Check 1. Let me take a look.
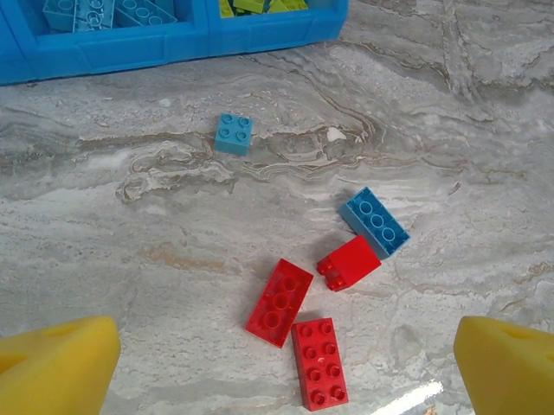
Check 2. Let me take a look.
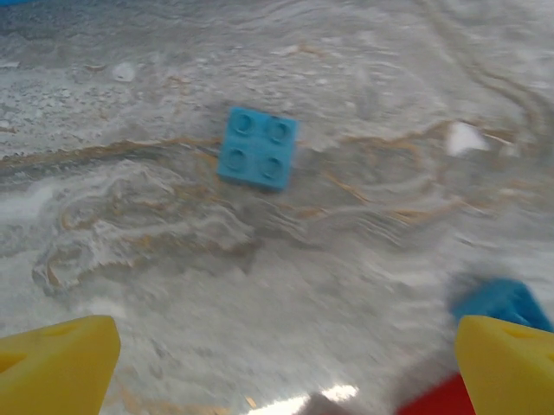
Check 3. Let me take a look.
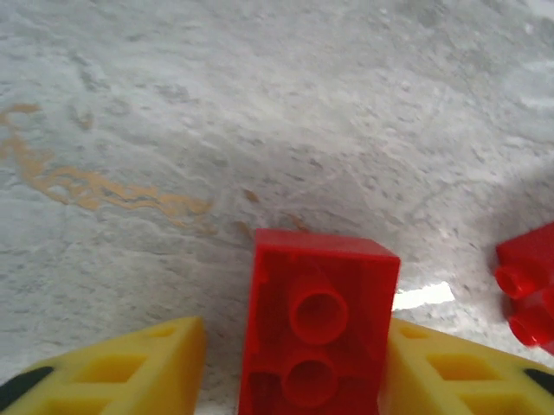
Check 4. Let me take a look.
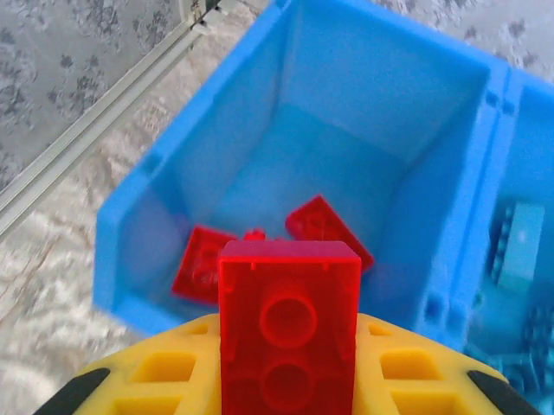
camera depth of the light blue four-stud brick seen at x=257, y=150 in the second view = 15 centimeters
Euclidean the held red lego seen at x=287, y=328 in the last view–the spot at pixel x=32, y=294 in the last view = 24 centimeters
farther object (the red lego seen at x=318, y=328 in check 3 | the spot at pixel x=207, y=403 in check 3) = the spot at pixel x=207, y=403 in check 3
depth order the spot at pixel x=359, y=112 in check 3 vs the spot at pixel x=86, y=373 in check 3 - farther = the spot at pixel x=359, y=112 in check 3
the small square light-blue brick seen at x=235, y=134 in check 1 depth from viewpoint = 32 centimeters
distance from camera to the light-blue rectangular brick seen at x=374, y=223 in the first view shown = 33 centimeters
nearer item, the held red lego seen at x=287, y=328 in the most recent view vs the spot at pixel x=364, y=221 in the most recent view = the held red lego seen at x=287, y=328 in the most recent view
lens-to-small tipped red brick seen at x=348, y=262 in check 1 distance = 29 centimeters
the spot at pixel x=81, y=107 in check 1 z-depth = 32 centimeters
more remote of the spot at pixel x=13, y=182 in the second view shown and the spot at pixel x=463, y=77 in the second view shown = the spot at pixel x=463, y=77 in the second view shown
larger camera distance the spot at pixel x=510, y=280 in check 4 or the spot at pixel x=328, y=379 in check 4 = the spot at pixel x=510, y=280 in check 4
